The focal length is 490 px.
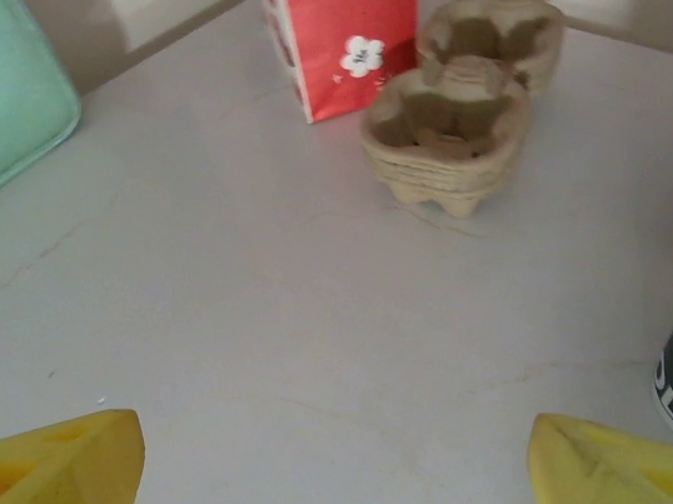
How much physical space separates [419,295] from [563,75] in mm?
273

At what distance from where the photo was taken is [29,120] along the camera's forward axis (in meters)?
0.47

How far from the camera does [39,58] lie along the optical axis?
44.9 cm

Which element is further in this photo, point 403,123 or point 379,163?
point 403,123

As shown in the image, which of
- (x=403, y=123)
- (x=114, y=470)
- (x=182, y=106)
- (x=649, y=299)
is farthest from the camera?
(x=182, y=106)

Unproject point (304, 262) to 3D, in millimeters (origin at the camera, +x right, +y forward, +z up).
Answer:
(-23, 361, -7)

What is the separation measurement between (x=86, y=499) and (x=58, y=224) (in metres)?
0.41

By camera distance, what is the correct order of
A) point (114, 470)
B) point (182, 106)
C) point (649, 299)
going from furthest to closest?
point (182, 106), point (649, 299), point (114, 470)

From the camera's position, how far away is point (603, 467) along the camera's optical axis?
7.0 cm

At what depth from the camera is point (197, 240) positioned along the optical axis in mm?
391

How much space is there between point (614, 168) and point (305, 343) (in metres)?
0.27

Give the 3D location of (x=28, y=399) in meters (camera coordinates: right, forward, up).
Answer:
(-0.207, 0.322, -0.099)

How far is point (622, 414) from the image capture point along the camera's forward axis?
26.2 cm

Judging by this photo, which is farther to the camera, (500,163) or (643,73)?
(643,73)

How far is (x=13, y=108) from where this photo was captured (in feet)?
1.47

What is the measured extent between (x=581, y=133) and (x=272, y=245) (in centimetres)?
26.6

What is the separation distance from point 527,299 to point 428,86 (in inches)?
6.71

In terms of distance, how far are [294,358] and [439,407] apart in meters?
0.09

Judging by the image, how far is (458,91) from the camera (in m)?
0.36

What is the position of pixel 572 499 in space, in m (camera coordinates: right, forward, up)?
(0.038, 0.078, -0.040)

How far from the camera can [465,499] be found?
0.25m

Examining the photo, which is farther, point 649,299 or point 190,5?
point 190,5

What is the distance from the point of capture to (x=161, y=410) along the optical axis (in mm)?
303
